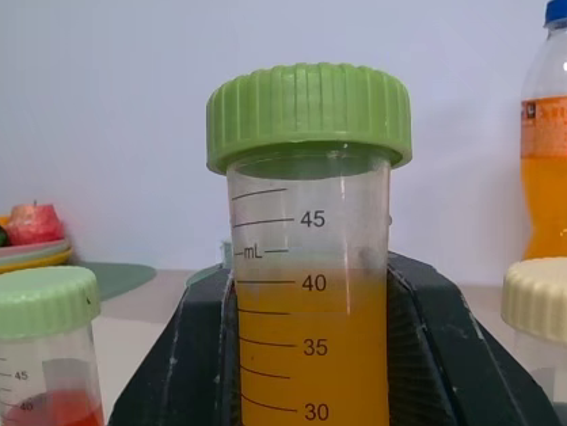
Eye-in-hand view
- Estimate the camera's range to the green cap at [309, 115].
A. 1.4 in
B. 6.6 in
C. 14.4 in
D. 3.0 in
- D
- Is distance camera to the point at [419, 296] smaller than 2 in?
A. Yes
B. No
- B
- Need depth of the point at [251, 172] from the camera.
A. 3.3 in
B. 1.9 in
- A
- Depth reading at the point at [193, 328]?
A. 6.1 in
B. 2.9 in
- B
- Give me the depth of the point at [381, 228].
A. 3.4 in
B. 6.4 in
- A
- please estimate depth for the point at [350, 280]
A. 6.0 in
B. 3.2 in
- B
